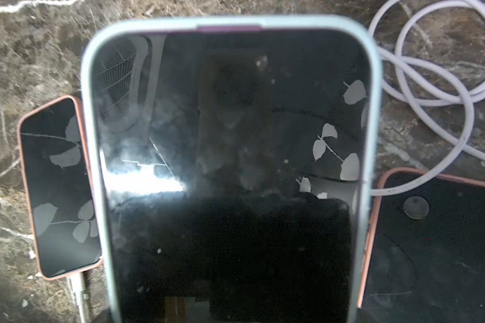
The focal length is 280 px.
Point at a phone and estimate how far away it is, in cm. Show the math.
Position in the image: (57, 185)
Opposite edges: (46, 103), (70, 273)
Size in pixels = √((70 - 46)² + (273 - 103)²) = 172 px
Real size ≈ 15.2 cm
Depth = focal length · real size / size in pixels = 280 · 15.2 / 172 = 24.7 cm
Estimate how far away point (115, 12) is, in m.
0.274
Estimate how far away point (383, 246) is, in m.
0.182
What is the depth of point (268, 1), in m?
0.229
